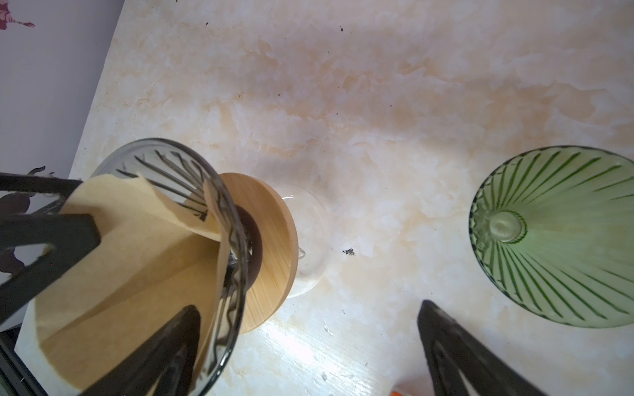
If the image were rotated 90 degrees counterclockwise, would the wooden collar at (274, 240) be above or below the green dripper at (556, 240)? Below
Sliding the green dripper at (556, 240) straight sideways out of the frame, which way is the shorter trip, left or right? Right
